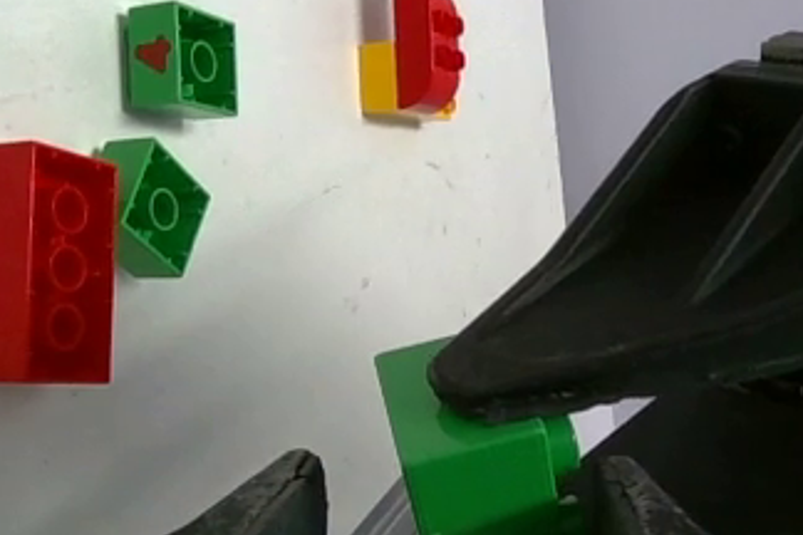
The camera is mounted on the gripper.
If the robot picked up the longer green lego near x=496, y=523, would it need to carry it left or right to reach the square green brick near x=177, y=45?
left
Which direction on screen, down or up, brings the square green brick near x=177, y=45 to the longer green lego near x=496, y=523?
down
What is the depth of the longer green lego near x=496, y=523 relative to the square green brick near x=177, y=45, as seen from the camera: farther or closer?
closer
